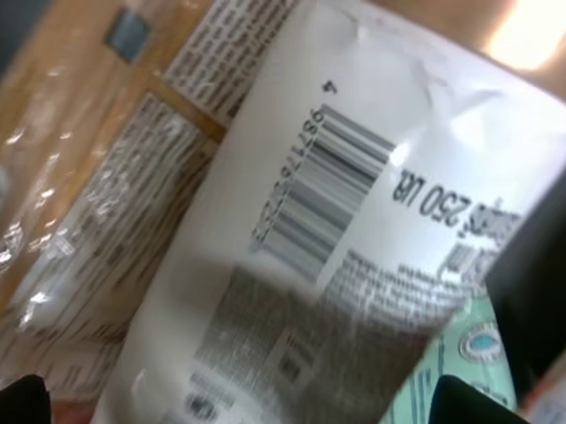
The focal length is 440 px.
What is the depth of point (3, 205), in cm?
10.0
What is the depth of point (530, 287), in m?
0.13
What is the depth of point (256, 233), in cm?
7.7
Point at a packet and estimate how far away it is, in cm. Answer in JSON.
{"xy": [397, 149], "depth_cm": 6.4}
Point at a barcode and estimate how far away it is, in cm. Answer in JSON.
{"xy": [345, 160], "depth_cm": 6.8}
